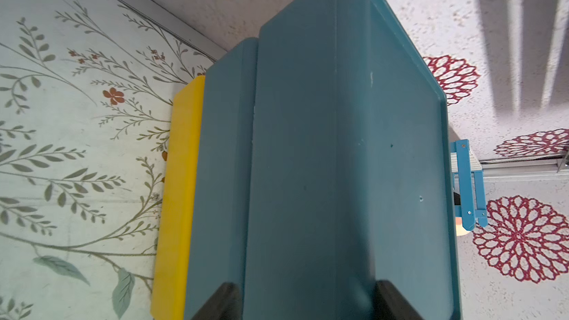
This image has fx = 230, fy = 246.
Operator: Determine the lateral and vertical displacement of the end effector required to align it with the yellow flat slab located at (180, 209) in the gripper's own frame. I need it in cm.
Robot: 10.5 to the left and 2.7 down
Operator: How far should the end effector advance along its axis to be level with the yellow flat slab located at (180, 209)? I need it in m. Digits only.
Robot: 0.088
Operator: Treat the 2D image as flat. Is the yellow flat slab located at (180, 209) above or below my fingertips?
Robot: above
